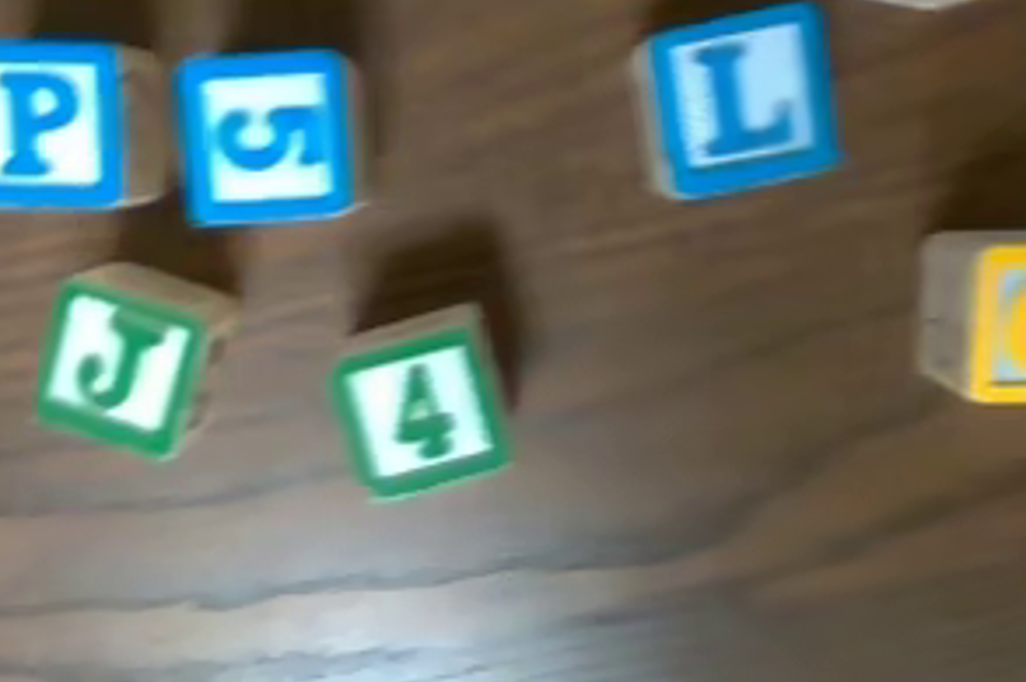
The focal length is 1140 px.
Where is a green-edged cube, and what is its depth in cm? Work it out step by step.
Pixel: (411, 379)
Opposite edges: (398, 328), (445, 485)
Apparent span = √((445 − 398)² + (485 − 328)²) = 164 px
Physical span ≈ 3.3 cm
Distance = focal length × physical span / apparent span = 1140 × 3.3 / 164 = 22.9 cm
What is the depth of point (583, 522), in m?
0.26
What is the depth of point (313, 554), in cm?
26.4
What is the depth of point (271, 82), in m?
0.21
